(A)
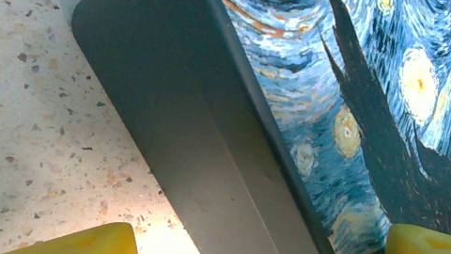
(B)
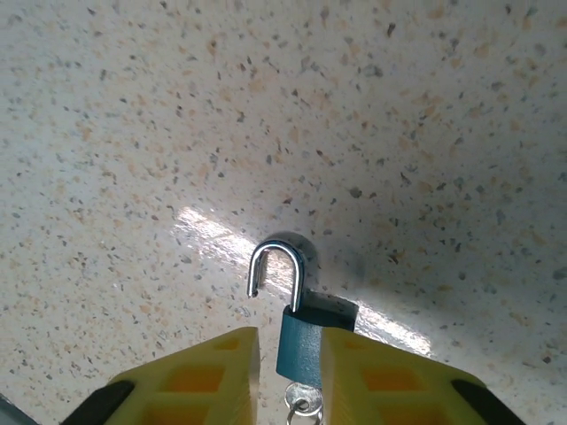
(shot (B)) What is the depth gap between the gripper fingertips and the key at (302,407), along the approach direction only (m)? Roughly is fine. approx. 0.02 m
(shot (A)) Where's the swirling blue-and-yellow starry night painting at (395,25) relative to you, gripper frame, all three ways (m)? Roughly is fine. 0.04 m to the right, 0.05 m up, 0.03 m forward
